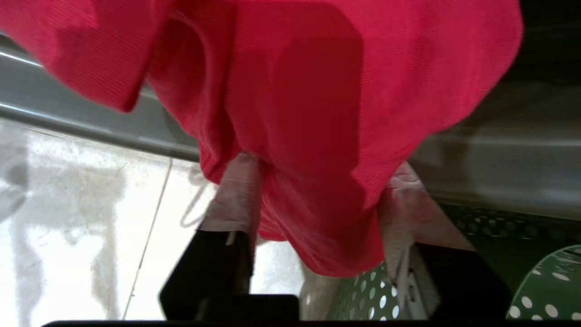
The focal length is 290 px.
Quick one: depth of point <51, 155> in centimeters? Tell me briefly. -> 41.3 cm.
Quick one: depth of point <41, 141> in centimeters? Tell me briefly. -> Maybe 41.2 cm.
What depth would a depth sensor at the camera report for point <88, 309> in centimeters? Tell me briefly. -> I'd estimate 40.6 cm.
How far into the scene is point <151, 283>, counting from the camera in centimeters? Tell me briefly. -> 42.4 cm from the camera.
